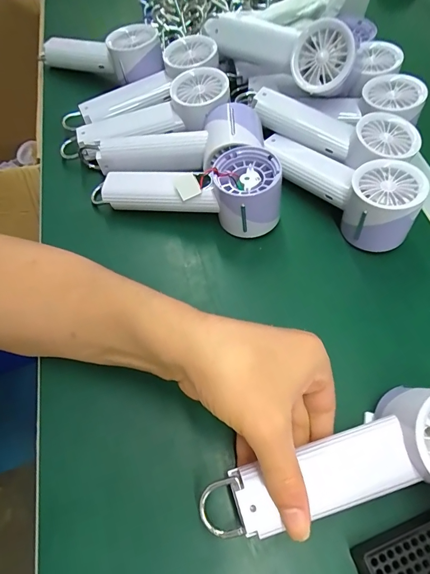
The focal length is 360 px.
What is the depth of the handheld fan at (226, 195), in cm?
34.8
